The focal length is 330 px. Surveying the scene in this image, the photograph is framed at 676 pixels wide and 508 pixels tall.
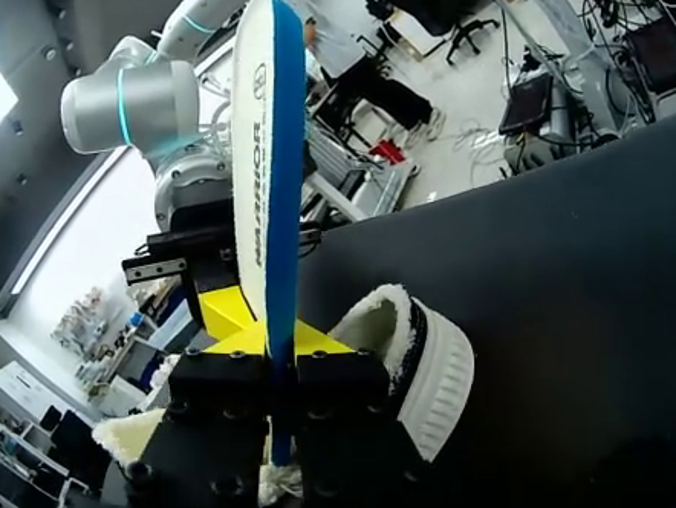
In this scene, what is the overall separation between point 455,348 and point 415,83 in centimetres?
362.9

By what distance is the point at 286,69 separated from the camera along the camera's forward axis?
65mm

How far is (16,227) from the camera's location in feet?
8.451

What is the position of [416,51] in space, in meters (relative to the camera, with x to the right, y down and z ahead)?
(1.139, -2.550, 3.528)

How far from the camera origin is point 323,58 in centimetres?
198.8

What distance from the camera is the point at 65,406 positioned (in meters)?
2.578

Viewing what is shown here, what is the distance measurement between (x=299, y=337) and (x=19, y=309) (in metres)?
4.998

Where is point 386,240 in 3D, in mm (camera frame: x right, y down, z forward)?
(44, -11, 294)

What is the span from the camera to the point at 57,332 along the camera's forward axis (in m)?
3.025

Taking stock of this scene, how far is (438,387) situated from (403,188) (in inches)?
74.89

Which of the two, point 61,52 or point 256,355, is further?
point 61,52

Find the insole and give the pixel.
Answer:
(256, 121)

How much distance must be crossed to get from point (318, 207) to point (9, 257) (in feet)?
13.360

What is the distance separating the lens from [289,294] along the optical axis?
0.090m

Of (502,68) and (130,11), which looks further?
(130,11)

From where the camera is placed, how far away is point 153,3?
239.3 cm

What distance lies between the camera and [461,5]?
2.418 metres

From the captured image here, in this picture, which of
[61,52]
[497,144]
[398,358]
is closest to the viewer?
[398,358]
